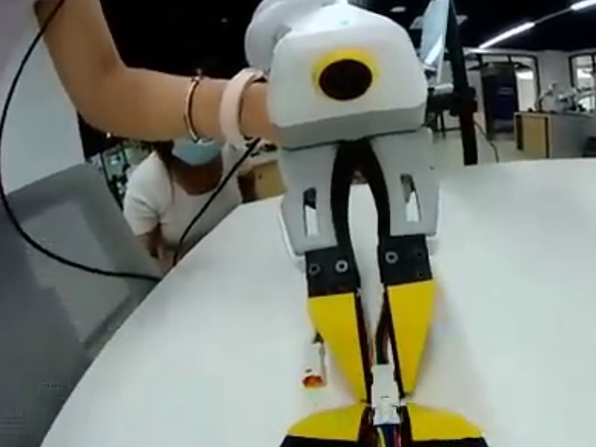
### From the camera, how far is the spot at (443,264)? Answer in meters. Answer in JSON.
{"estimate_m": 0.222}

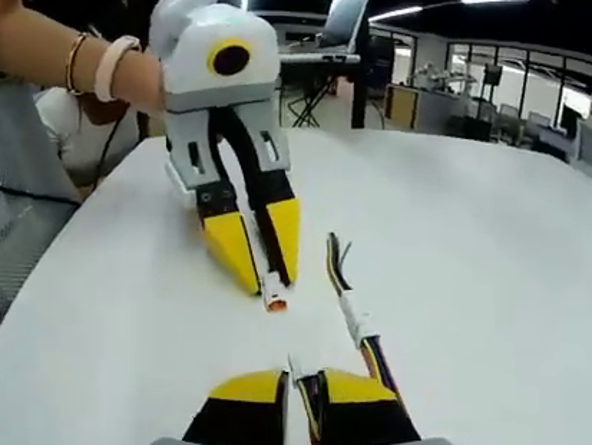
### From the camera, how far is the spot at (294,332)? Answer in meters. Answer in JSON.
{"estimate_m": 0.146}

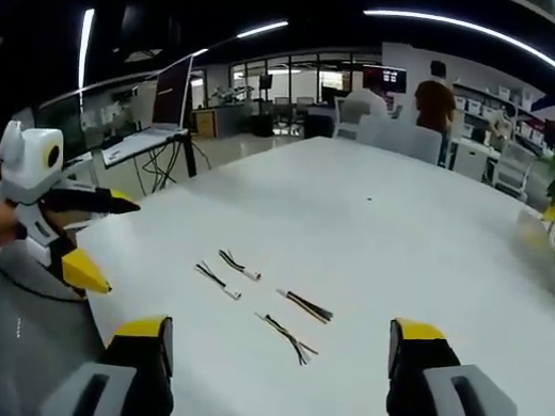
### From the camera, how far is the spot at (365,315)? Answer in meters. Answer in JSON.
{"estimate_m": 0.246}

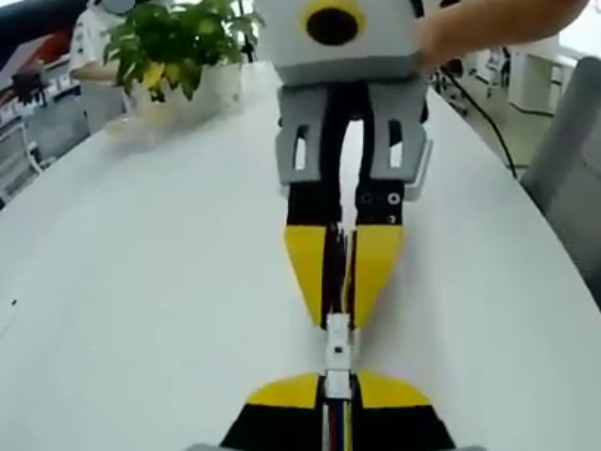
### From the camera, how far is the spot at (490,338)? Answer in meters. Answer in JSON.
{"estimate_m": 0.156}

